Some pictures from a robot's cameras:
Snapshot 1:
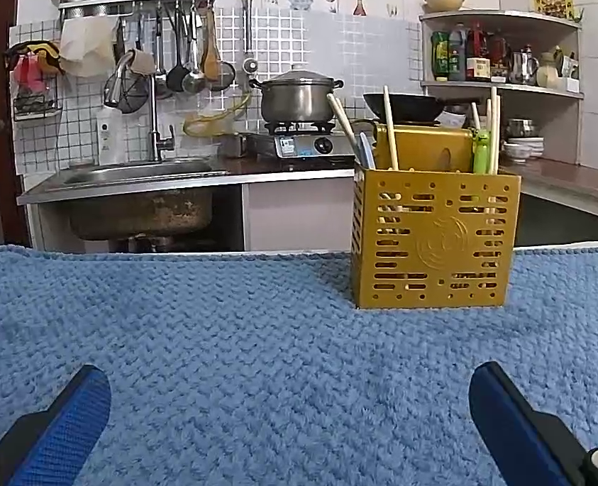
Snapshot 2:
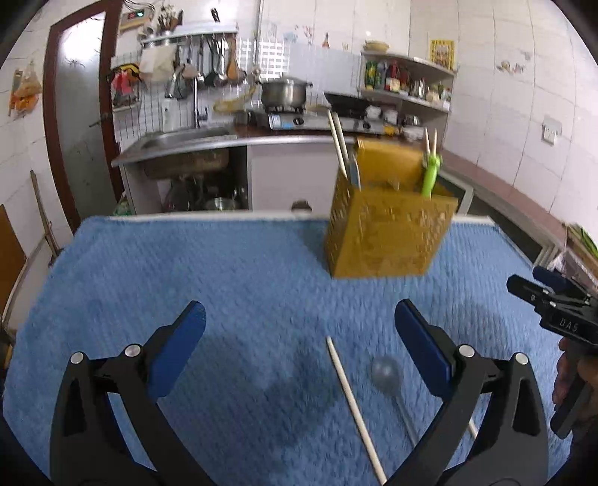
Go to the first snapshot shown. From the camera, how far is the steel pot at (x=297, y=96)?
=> 4.4 ft
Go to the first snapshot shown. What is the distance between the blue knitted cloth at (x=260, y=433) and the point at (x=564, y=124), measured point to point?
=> 6.6 ft
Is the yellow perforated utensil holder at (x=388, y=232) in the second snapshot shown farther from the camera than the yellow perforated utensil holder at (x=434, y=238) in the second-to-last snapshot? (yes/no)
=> no
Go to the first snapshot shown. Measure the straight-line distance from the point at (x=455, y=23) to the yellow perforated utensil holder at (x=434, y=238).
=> 5.8 ft
